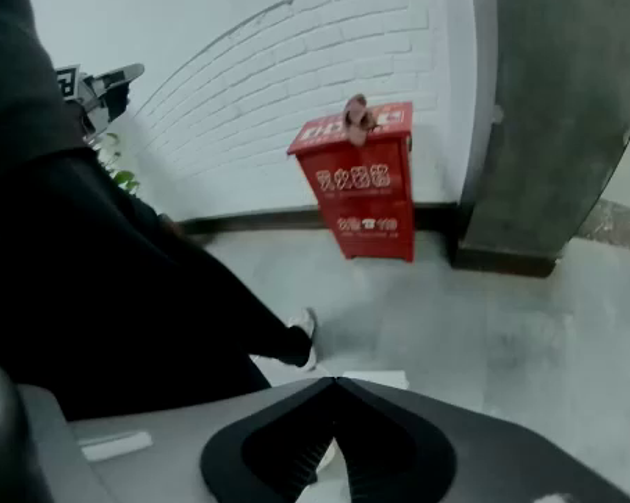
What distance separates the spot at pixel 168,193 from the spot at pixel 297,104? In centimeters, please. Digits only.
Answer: 114.2
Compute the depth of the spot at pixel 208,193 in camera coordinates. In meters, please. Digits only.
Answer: 1.223
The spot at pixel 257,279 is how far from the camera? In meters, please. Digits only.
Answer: 1.137
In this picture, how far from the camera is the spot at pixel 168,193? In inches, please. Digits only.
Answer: 52.4
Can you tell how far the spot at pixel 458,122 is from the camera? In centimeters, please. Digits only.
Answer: 54.3
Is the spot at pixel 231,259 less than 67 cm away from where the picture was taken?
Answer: No
